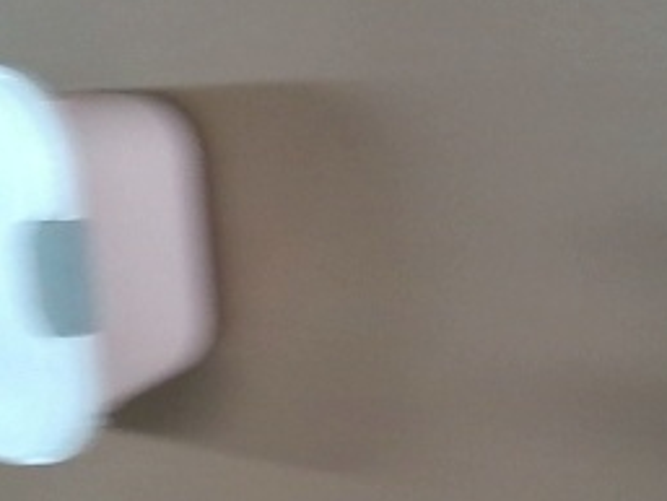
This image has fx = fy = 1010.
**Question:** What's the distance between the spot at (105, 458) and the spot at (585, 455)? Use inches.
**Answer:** Roughly 16 inches

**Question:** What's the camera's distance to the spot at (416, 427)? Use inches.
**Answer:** Roughly 25 inches

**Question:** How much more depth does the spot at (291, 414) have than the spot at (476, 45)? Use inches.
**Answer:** Roughly 5 inches

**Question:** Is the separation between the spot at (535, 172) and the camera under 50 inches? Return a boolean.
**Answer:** True

